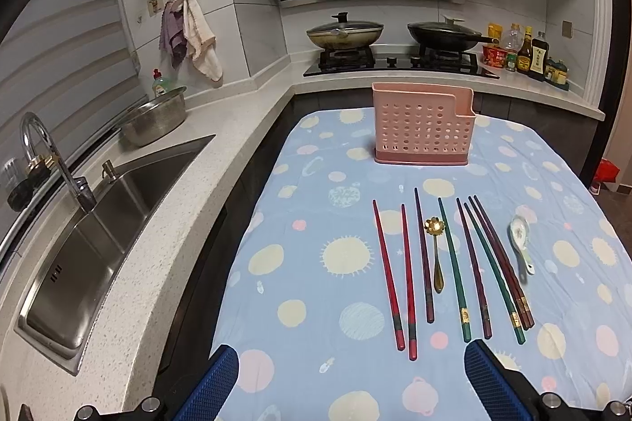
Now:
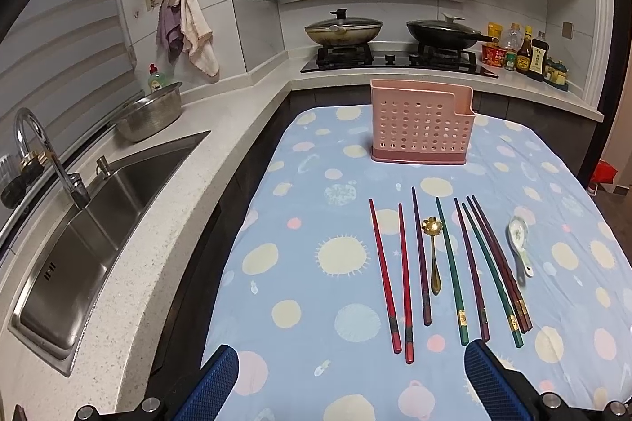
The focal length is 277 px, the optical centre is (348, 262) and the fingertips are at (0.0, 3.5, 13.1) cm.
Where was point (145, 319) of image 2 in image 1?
[153, 318]
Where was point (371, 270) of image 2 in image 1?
[374, 270]
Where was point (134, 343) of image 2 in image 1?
[142, 342]
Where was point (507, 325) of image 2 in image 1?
[509, 322]
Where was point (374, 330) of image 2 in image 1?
[378, 328]
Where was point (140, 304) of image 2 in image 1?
[148, 303]
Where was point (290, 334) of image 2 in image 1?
[295, 333]
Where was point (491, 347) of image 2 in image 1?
[491, 347]
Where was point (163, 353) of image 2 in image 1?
[170, 352]
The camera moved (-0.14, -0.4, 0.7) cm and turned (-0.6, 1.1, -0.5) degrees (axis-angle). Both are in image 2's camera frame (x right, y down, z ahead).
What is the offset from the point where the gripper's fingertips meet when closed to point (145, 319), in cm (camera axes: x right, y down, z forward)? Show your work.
In image 1: (153, 318)
Lens distortion: too large to triangulate
Depth ≈ 24.1 cm
Right of the camera ≈ -22.4 cm
Down from the camera ≈ 6.3 cm
From the fingertips = (right, down, depth) − fingertips = (-22.4, 6.3, 24.1) − (0.0, 3.5, 13.1) = (-22.4, 2.8, 11.0) cm
Would closing now pinch that exact spot? no
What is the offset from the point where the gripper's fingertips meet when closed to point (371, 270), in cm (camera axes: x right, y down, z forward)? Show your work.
In image 1: (374, 270)
Lens distortion: small
With the camera's turn undone = (374, 270) rotated by (0.6, -1.1, 0.5) degrees = (369, 267)
Parallax in y = 267 − 270 = -3 px, too small to triangulate
Depth ≈ 33.5 cm
Right of the camera = (x − centre x) × depth ÷ focal length = (371 − 348) × 33.5 ÷ 277 = 2.8 cm
Down from the camera = (y − centre y) × depth ÷ focal length = (270 − 262) × 33.5 ÷ 277 = 1.0 cm
From the fingertips = (right, down, depth) − fingertips = (2.8, 1.0, 33.5) − (0.0, 3.5, 13.1) = (2.8, -2.5, 20.4) cm
Would closing now pinch that exact spot? no
